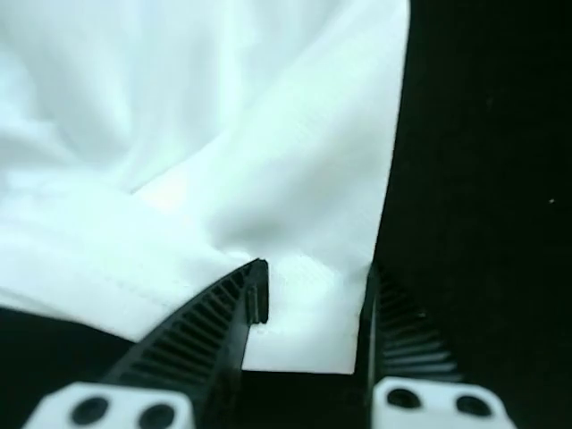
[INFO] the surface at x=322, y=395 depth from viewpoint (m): 0.157
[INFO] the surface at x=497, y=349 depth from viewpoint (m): 0.148
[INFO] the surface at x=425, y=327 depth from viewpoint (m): 0.098
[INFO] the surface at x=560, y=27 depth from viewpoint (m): 0.114
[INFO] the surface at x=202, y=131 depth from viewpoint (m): 0.132
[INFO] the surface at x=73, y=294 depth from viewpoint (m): 0.139
